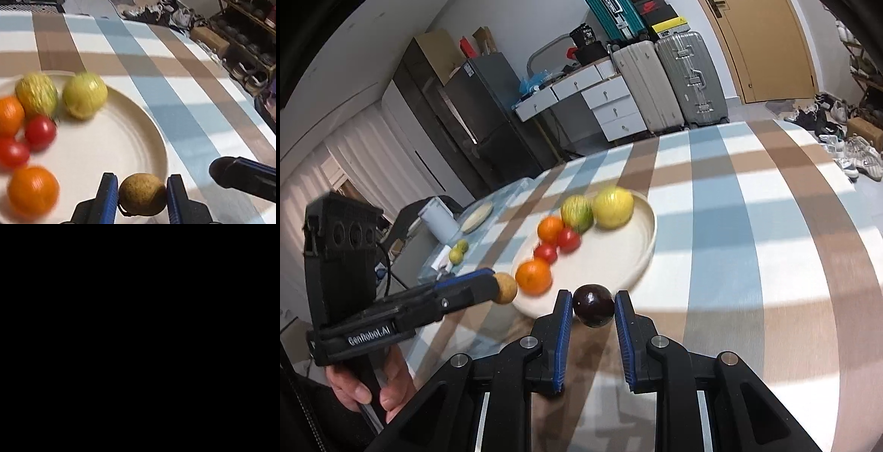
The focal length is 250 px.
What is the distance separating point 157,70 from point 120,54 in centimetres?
7.6

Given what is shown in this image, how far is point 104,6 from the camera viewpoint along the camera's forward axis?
6.923 feet

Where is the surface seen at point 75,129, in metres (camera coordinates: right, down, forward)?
(-0.074, 0.021, 0.291)

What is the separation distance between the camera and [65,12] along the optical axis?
5.802ft

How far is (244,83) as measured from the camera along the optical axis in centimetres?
177.1

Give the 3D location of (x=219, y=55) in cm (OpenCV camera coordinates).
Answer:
(60.3, -42.2, 176.5)

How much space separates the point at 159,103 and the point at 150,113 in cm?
3.3

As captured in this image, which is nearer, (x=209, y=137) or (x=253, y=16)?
(x=209, y=137)

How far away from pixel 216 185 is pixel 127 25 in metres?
0.42

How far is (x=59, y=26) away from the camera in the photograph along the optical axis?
0.47m

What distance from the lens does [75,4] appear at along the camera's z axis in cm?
195.0

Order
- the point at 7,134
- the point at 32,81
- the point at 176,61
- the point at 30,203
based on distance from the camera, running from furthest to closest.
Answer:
the point at 176,61
the point at 32,81
the point at 7,134
the point at 30,203

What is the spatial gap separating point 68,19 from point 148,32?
196 millimetres

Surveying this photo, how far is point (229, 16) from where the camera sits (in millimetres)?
1919

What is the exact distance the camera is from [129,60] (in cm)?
46.2

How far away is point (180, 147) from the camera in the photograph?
33.9 centimetres

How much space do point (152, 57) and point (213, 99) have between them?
14.8cm

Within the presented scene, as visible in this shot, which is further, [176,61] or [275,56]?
[275,56]

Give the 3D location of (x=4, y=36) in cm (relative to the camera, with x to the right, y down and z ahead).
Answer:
(-23.6, -13.5, 38.8)

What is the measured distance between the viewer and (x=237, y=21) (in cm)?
185.8

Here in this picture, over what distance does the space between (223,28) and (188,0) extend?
1.08 m

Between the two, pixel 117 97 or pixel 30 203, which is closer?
pixel 30 203

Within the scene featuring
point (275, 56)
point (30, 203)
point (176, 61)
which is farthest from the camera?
point (275, 56)
